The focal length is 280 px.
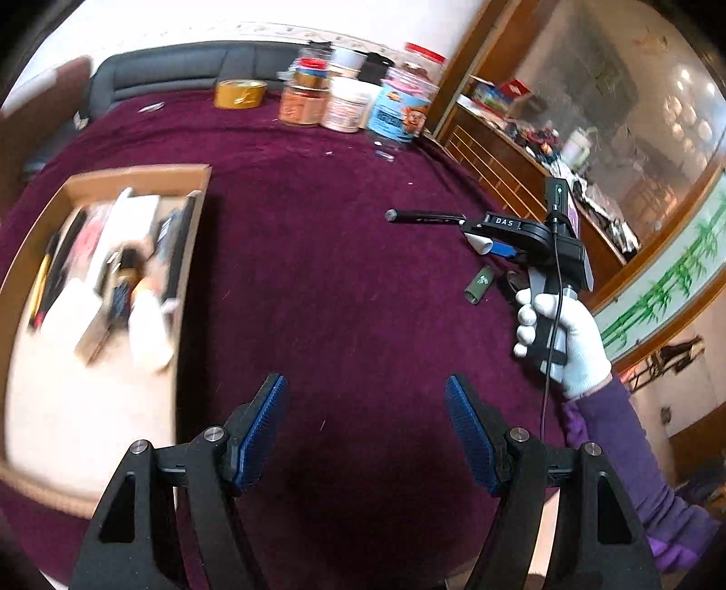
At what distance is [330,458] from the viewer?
164 millimetres

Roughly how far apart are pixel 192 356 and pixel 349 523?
15.5cm

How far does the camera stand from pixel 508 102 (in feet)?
3.130

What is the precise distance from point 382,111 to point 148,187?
16.73 inches

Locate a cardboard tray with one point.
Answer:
[136,175]

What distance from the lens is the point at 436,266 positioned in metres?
0.320

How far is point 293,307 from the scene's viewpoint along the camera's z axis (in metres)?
0.221

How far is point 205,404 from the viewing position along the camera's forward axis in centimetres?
15.3

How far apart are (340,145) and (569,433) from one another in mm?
550

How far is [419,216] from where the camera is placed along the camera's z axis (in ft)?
1.163

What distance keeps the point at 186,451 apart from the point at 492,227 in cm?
31.6

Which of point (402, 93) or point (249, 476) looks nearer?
point (249, 476)

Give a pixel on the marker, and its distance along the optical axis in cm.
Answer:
(424,217), 36.0 cm

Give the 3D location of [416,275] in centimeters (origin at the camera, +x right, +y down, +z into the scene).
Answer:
(5.6, -3.4, 29.7)

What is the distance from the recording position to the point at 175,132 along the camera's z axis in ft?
1.031

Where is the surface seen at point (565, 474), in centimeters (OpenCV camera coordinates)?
(6.2, 5.1, 5.7)

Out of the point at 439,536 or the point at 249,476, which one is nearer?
the point at 249,476

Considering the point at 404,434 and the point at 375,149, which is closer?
the point at 404,434

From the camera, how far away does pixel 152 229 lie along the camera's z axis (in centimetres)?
18.6

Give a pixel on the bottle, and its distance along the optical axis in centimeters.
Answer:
(478,286), 30.9 centimeters
